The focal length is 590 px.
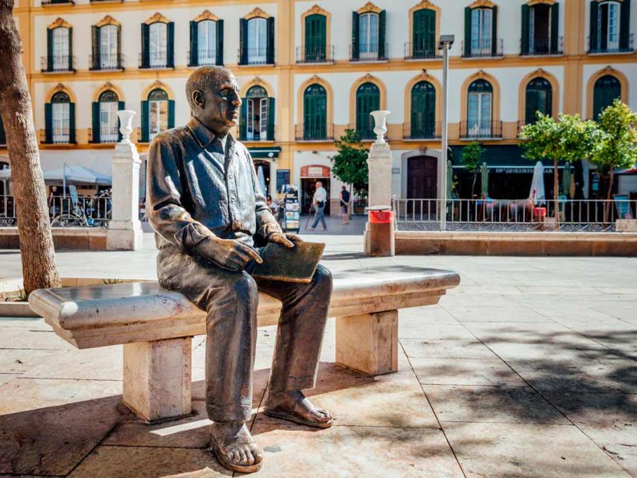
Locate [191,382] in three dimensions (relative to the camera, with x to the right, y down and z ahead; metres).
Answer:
(-0.72, 0.82, 3.37)

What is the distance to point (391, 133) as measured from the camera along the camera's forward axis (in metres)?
28.7

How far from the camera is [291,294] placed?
2919 millimetres

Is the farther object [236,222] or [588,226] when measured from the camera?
[588,226]

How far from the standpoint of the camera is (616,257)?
1158 centimetres

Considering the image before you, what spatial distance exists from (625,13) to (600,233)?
19099 mm

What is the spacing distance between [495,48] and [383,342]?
26.6m

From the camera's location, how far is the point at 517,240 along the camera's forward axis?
1187 centimetres

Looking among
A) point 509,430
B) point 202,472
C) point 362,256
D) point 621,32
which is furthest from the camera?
point 621,32

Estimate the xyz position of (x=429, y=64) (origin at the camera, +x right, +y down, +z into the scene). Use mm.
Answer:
(5268, -8267, 27853)

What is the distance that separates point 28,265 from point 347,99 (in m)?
24.4

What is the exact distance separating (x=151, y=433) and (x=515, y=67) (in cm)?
2789

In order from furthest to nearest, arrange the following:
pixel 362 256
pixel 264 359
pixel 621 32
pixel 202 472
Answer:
pixel 621 32 > pixel 362 256 > pixel 264 359 > pixel 202 472

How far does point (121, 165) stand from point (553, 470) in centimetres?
1136

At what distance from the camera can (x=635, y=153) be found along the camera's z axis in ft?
68.3

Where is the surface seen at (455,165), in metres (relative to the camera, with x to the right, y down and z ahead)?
(6.36, -3.39, 27.25)

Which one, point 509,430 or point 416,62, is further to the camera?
point 416,62

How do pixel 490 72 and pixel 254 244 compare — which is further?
pixel 490 72

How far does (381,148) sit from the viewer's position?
11.6 meters

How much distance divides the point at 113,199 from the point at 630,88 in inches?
934

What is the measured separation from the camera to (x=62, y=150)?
30.5 meters

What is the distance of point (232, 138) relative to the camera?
10.3ft

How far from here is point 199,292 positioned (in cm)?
267
